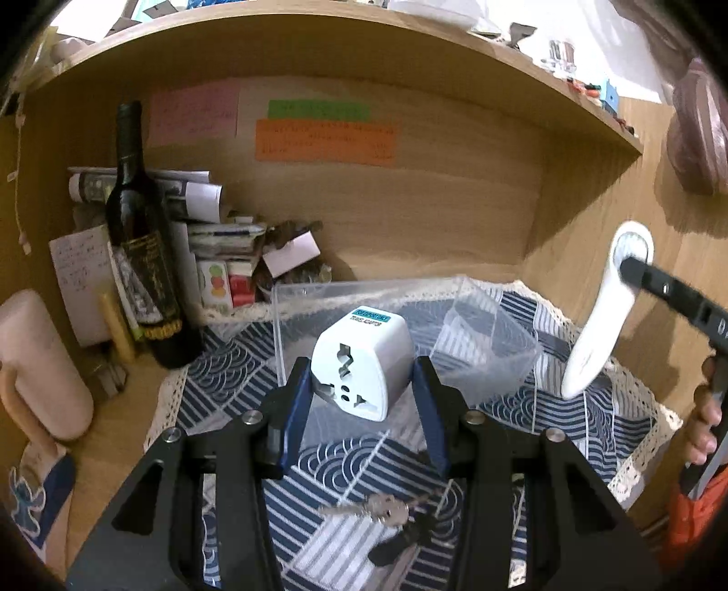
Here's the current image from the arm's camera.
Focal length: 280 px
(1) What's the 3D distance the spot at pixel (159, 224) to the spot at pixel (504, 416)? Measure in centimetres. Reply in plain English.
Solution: Around 40.2 cm.
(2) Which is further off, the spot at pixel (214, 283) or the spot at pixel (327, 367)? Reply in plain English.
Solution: The spot at pixel (214, 283) is deeper.
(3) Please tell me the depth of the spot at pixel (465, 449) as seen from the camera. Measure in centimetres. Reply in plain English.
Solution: Somewhere near 6.7 cm.
